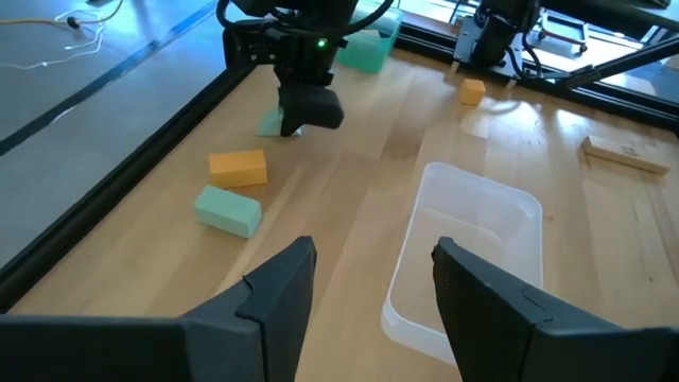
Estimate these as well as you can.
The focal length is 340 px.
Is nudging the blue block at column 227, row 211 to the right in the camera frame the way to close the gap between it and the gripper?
yes

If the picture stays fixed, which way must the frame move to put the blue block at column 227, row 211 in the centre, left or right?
left

